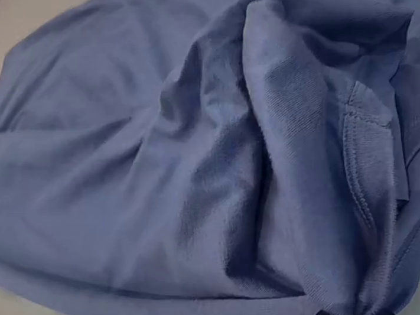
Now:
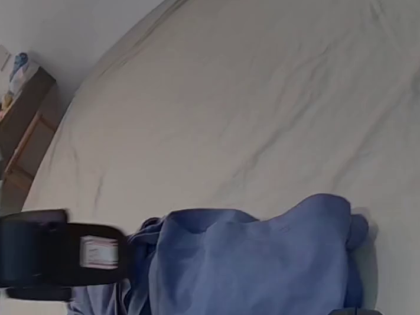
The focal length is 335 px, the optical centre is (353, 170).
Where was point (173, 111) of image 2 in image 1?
out of view
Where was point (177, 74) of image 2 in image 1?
out of view
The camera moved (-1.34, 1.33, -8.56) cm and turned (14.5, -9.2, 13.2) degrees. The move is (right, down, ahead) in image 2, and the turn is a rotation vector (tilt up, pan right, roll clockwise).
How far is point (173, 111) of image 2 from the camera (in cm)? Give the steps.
In image 1: out of view, so can't triangulate
Estimated depth ~ 53.5 cm
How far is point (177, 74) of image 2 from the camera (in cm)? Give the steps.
In image 1: out of view, so can't triangulate
Estimated depth ~ 62.7 cm
